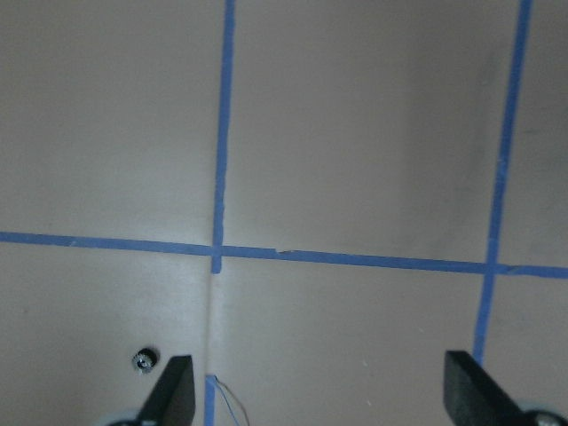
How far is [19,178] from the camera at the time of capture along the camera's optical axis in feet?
1.280

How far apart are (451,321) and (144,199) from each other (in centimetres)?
30.3

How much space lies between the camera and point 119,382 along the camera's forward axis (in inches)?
16.14

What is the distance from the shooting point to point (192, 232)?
383 millimetres

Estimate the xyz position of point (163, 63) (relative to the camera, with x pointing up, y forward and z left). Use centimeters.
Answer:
(13.2, 36.4, 10.8)

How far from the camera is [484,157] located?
354 millimetres

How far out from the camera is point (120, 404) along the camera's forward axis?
0.413 meters

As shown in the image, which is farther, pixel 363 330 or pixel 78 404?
pixel 78 404

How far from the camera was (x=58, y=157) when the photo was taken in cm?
38.4

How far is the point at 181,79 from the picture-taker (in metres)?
0.365

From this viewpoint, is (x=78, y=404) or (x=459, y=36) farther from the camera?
(x=78, y=404)

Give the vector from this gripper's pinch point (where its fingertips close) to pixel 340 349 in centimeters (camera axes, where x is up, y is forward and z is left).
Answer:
(-7.0, 22.6, -3.9)

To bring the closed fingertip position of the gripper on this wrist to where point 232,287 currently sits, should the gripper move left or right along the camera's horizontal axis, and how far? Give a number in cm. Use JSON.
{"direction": "left", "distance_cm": 6.2}

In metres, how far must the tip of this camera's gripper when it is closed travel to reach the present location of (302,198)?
0.222

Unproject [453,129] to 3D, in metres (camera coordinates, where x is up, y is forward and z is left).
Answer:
(0.072, 0.352, -0.143)

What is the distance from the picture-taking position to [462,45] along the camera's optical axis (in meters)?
0.343

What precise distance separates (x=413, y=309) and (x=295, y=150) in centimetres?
17.9

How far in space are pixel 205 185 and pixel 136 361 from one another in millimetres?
188

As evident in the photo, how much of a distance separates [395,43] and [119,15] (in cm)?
24.1

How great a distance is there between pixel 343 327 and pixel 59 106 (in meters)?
0.331

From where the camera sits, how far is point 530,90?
1.126 feet

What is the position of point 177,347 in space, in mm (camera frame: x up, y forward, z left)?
(-130, 400, 105)

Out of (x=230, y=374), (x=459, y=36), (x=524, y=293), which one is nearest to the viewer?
(x=459, y=36)

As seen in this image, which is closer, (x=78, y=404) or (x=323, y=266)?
(x=323, y=266)

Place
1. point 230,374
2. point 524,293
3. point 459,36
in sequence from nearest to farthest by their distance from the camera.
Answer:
point 459,36 → point 524,293 → point 230,374

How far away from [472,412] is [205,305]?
0.301 meters

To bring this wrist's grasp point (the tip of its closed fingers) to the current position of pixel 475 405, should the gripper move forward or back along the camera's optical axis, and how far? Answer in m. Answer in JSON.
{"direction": "back", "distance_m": 0.039}
